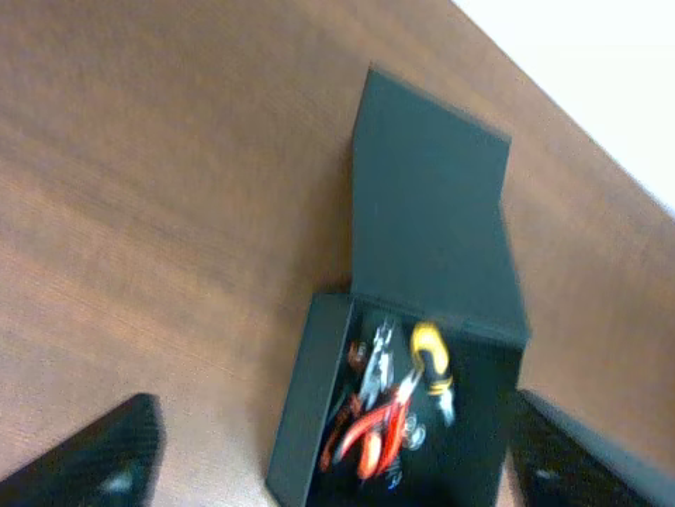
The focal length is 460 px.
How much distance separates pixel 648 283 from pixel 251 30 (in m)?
0.634

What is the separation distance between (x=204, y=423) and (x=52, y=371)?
0.126 metres

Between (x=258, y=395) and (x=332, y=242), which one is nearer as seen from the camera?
(x=258, y=395)

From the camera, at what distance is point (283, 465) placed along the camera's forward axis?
1.257ft

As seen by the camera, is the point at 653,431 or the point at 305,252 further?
the point at 653,431

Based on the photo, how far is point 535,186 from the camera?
22.50 inches

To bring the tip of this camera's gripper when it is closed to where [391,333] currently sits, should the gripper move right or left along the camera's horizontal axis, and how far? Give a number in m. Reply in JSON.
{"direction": "right", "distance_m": 0.054}

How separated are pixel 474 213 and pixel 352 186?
14.5 cm

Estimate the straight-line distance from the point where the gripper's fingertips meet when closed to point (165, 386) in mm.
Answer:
326

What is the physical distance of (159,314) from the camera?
0.380 m

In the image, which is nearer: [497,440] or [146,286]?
[146,286]

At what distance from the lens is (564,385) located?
0.574 meters

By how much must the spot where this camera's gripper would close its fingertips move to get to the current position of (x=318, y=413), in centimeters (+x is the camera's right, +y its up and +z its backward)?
(-1.4, -9.0, -25.8)

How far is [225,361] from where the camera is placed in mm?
400

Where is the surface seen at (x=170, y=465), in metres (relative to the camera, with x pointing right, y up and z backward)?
(-0.138, -0.176, -0.376)

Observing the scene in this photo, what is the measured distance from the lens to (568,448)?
0.071 m

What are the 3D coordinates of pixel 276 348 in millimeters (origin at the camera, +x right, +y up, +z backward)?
(-56, -87, -420)

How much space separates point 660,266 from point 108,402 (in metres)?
0.736

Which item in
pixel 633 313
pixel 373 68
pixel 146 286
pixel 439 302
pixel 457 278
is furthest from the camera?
pixel 633 313

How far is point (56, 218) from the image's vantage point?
35.2 cm

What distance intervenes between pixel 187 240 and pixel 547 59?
0.478 metres

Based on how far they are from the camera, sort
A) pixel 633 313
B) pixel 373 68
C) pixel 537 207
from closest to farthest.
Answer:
pixel 373 68 → pixel 537 207 → pixel 633 313

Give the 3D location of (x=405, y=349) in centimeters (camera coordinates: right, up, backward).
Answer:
(7.0, -9.9, -47.2)

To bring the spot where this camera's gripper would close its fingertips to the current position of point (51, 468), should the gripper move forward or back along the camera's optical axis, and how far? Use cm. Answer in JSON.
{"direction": "back", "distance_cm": 3.2}

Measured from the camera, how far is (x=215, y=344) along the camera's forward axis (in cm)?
39.8

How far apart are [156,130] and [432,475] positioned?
1.422 feet

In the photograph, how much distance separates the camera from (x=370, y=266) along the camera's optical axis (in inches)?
15.06
